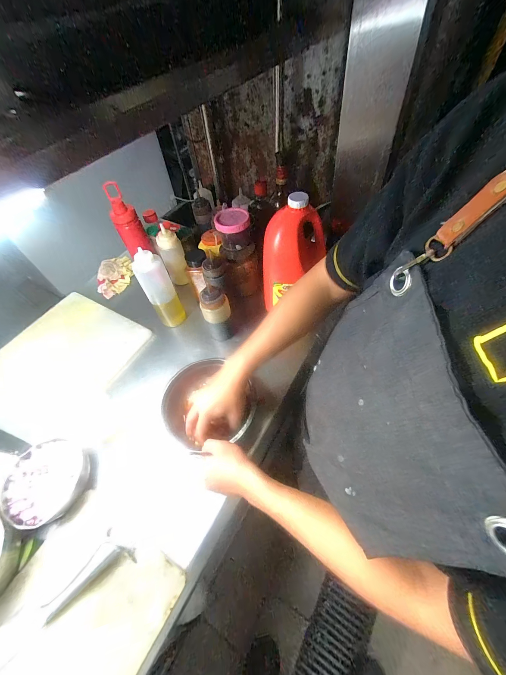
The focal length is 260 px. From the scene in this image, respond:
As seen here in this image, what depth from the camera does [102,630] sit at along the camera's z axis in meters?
0.40

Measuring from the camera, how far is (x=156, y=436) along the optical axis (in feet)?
1.92

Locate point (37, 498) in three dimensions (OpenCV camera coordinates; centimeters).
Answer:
(-40.6, 30.3, 49.2)

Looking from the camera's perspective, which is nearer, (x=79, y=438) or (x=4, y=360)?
(x=79, y=438)

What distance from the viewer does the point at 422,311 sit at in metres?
0.21

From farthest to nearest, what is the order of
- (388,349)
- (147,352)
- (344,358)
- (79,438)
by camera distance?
1. (147,352)
2. (79,438)
3. (344,358)
4. (388,349)

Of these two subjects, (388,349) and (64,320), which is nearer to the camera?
(388,349)

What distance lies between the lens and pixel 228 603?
3.485 ft

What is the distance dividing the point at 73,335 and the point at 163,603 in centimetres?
62.4

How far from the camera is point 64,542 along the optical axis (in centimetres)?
46.5

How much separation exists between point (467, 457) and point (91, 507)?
1.979 ft

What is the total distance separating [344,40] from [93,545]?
3.484ft

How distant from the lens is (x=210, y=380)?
1.667 feet

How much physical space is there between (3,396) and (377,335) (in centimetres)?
83.3

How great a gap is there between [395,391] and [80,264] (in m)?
1.17

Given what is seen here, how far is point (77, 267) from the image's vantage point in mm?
1027

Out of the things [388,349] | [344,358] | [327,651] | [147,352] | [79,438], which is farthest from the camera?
[327,651]

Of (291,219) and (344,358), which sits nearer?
(344,358)

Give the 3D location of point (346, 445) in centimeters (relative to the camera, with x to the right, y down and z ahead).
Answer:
(9.9, 11.5, 27.8)

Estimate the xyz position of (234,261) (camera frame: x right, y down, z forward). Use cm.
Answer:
(-4.8, -19.7, 68.3)

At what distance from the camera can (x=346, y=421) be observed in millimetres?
293

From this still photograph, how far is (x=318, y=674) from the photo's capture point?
37.45 inches

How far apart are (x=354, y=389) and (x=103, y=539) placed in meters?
0.51
